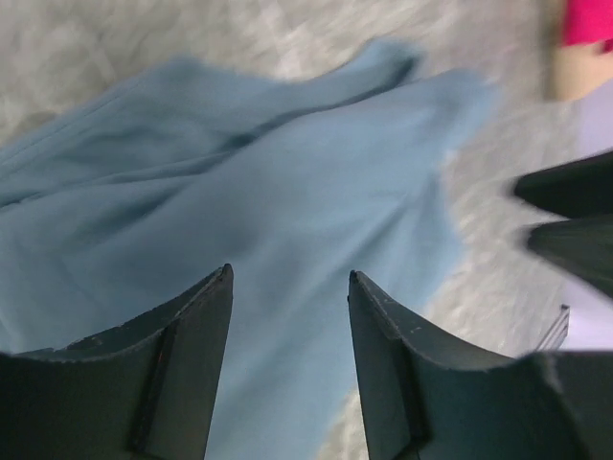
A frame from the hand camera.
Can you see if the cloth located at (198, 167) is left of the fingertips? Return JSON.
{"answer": true}
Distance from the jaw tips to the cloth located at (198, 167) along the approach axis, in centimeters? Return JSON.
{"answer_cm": 6.9}
